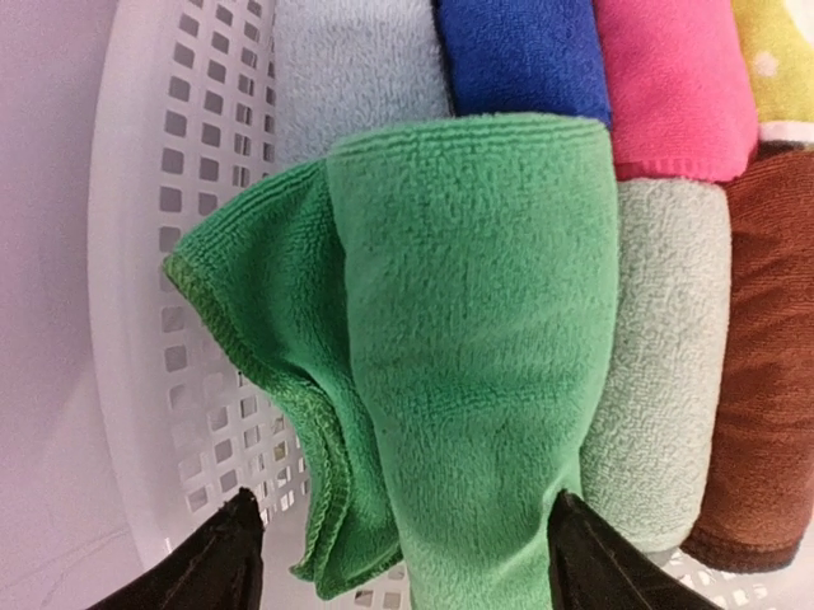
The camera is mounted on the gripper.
Q: In the image, which direction should the pink roll located at 682,102 be nudged to increase its distance from the pale grey roll located at 358,66, right or left?
A) right
B) left
A: A
Q: Turning the picture a quarter turn counterclockwise, is the pale grey roll located at 358,66 then above or below the pink roll located at 682,102?
A) above
B) below
A: B
